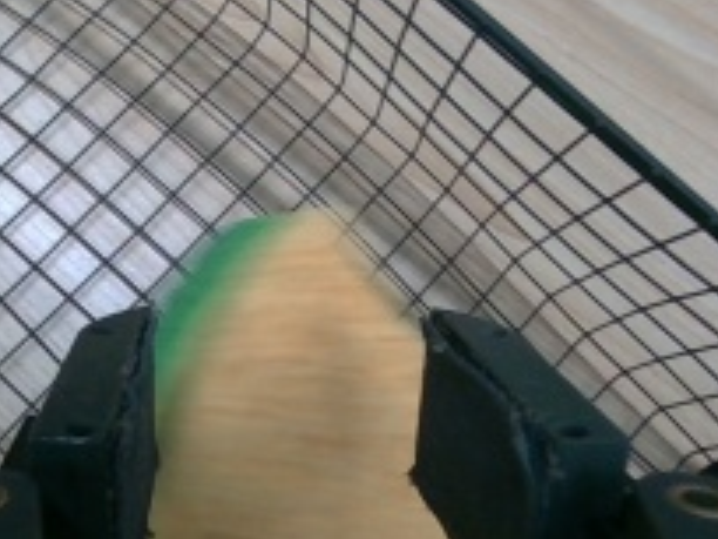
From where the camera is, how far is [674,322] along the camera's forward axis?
0.22 m

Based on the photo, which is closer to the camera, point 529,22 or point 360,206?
point 360,206

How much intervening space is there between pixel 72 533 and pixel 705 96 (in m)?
0.23

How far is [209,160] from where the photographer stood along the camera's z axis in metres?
0.20

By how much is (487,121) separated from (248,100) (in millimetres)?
66

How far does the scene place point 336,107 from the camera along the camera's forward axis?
0.709 feet

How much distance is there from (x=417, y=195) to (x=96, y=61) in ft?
0.31

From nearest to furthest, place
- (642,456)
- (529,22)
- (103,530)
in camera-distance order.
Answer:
(103,530) < (642,456) < (529,22)

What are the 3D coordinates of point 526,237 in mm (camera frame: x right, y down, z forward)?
(43, -8, 217)

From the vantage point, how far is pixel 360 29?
224 mm

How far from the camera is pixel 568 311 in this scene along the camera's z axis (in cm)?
21.3

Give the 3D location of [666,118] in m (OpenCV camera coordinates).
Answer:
(0.085, -0.042, 0.237)

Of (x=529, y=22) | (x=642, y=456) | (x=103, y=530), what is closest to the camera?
(x=103, y=530)

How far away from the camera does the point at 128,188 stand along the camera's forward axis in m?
0.20

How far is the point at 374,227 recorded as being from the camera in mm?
208

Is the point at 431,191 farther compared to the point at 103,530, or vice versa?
the point at 431,191

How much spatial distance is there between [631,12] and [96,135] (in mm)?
159

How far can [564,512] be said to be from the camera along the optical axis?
73 millimetres

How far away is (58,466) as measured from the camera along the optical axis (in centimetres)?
6.8

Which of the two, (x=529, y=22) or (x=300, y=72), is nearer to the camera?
(x=300, y=72)

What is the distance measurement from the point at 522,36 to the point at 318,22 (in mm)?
59

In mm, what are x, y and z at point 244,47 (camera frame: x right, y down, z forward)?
(-33, -62, 216)

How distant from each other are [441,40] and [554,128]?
0.131 feet
